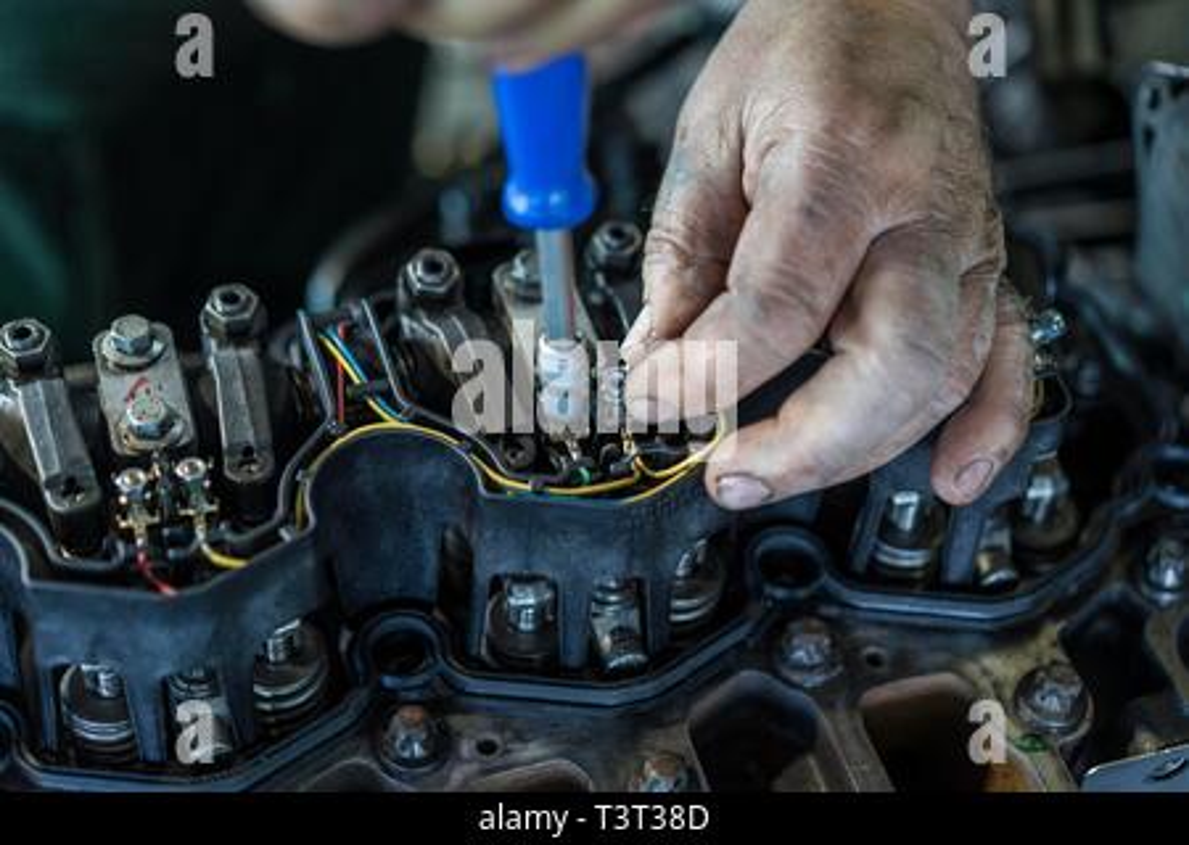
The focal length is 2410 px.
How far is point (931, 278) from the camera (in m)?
0.861
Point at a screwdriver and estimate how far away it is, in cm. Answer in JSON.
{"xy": [550, 212], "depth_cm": 75.5}
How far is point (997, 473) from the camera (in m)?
0.911
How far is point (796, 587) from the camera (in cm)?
95.3
